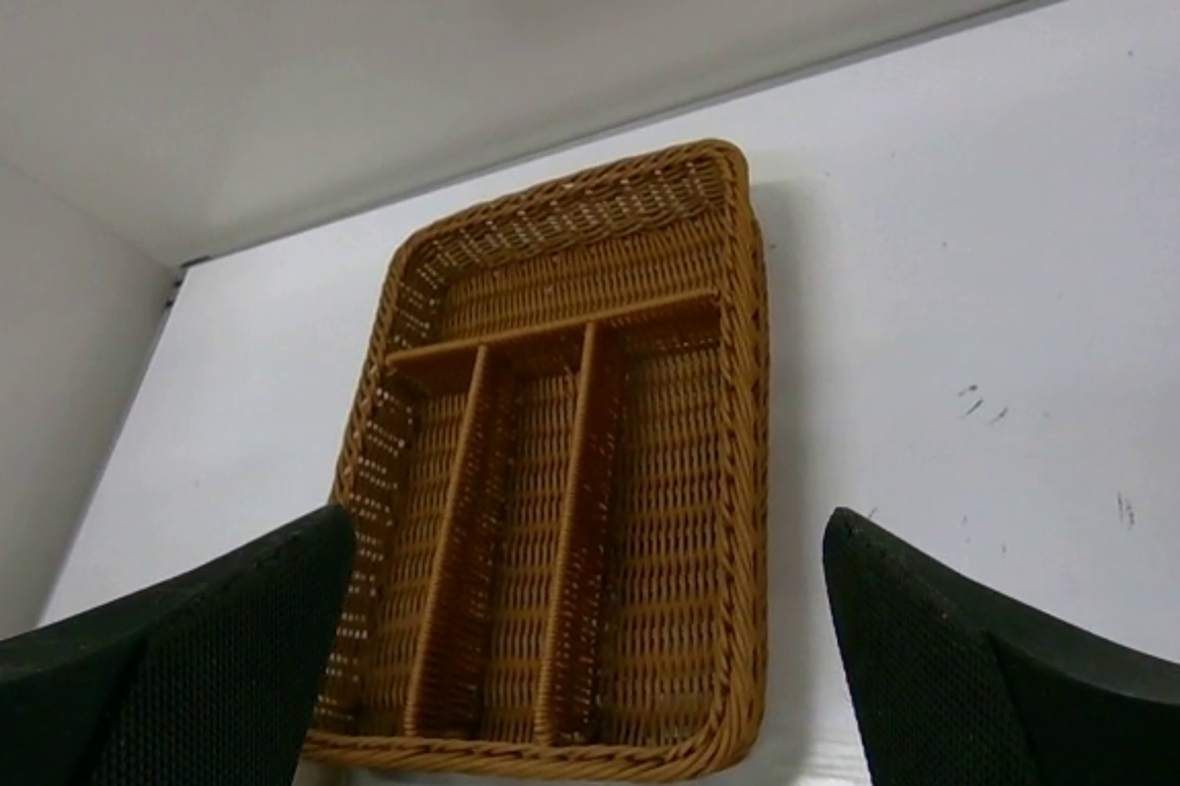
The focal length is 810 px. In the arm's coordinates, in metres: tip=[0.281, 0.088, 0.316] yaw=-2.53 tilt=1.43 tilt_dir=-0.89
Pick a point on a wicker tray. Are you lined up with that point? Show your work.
Wicker tray: at (509, 505)
Going straight down, the gripper lands at: (902, 756)
Error right in the picture: about -0.221 m
Error up in the picture: about 0.169 m
Picture right, in the arm's axes = (cos(yaw), sin(yaw)) = (cos(-2.53), sin(-2.53)) = (-0.819, -0.574)
Picture up, in the arm's axes = (-sin(yaw), cos(yaw)) = (0.574, -0.819)
Move = error right * picture right + error up * picture up = -0.221 * (-0.819, -0.574) + 0.169 * (0.574, -0.819) = (0.278, -0.012) m
Target = tip + move = (0.281, 0.088) + (0.278, -0.012) = (0.559, 0.076) m
Length of the move = sqrt(0.278^2 + (-0.012)^2) = 0.278 m
Lined up (within 0.02 m)? 0.278 >= 0.02, so no
